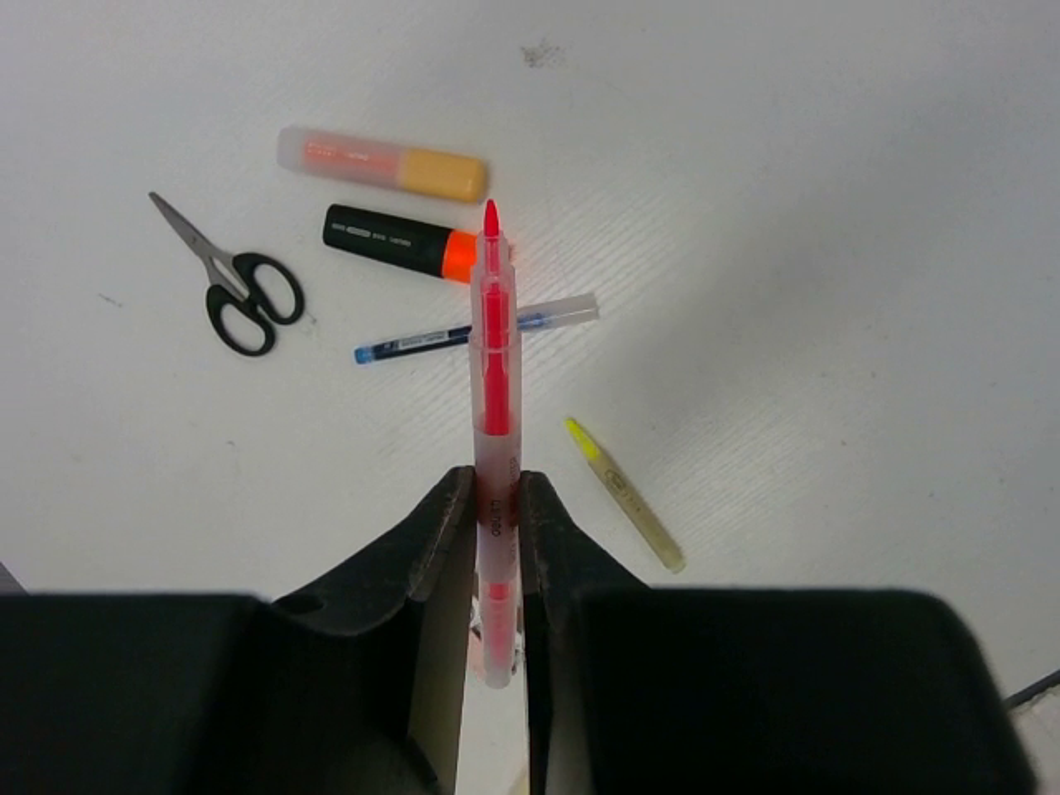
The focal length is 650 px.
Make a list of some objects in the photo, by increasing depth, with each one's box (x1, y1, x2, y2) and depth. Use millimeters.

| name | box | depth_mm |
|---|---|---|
| black orange highlighter | [323, 205, 477, 283] | 350 |
| blue pen | [353, 293, 600, 364] | 358 |
| yellow marker pen | [565, 417, 686, 573] | 368 |
| black scissors | [149, 192, 305, 356] | 383 |

